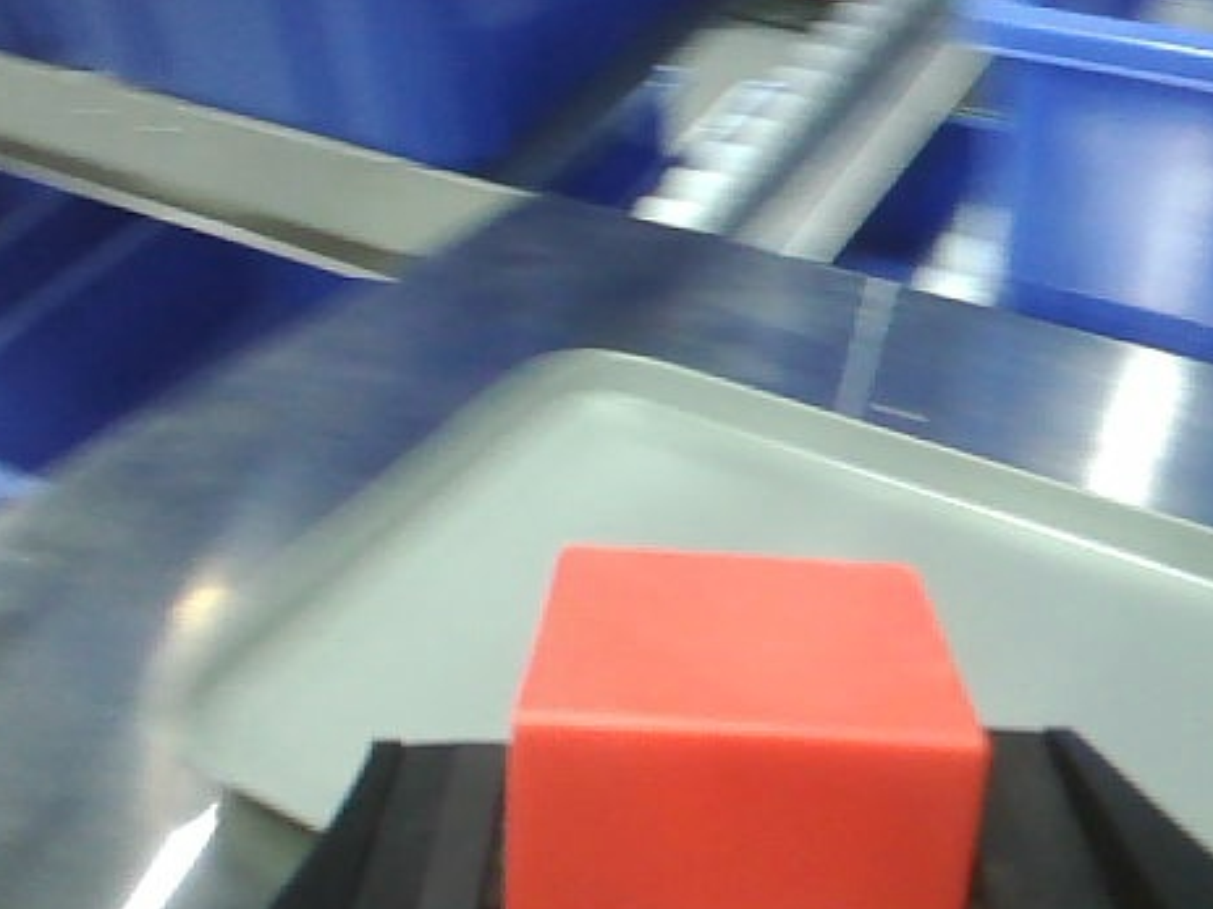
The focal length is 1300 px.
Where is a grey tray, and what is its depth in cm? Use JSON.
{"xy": [1193, 648], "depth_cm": 41.5}
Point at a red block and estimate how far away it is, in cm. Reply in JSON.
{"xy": [745, 816], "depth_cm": 9.2}
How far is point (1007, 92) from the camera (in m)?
0.530
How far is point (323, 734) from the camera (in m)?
0.384
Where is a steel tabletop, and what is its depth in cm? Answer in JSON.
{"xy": [40, 648], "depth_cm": 41.0}
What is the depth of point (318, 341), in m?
0.553
